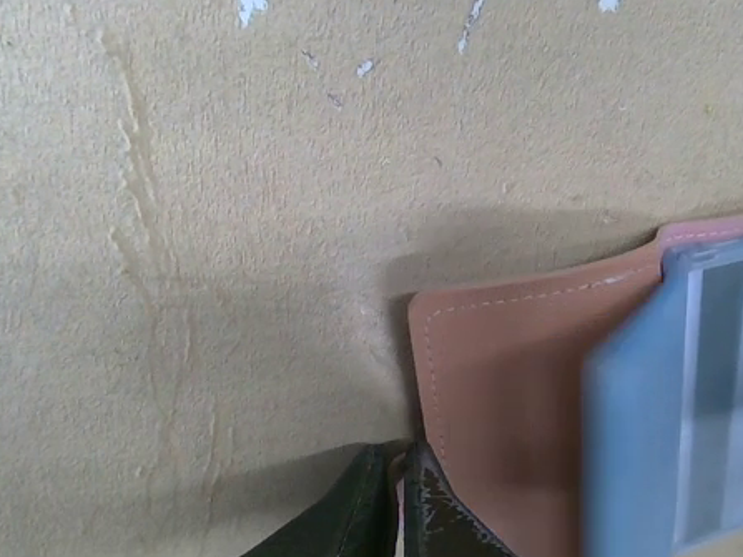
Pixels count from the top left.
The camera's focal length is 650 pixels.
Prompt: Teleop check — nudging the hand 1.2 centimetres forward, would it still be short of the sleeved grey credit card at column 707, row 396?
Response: Yes

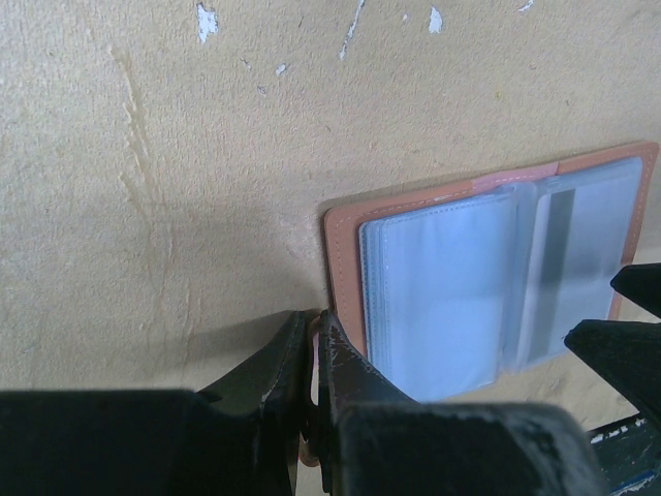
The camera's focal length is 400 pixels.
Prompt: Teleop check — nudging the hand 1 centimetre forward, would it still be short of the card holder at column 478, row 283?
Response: Yes

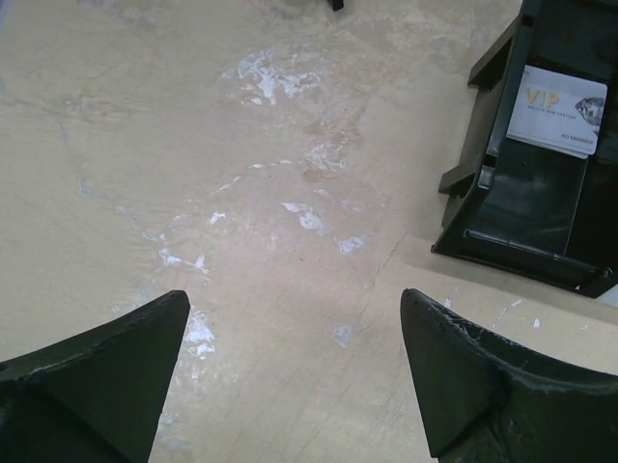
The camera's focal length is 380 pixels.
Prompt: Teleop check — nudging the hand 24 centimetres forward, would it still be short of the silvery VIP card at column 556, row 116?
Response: No

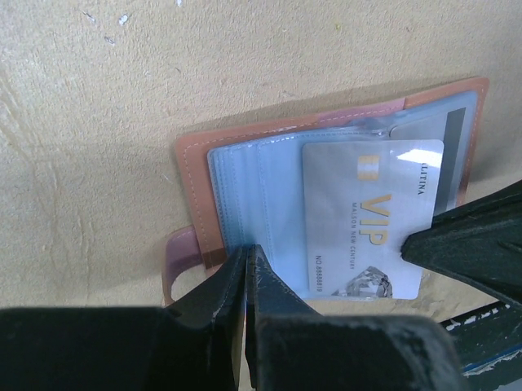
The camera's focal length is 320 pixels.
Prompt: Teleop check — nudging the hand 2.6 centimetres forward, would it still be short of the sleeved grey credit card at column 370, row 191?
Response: No

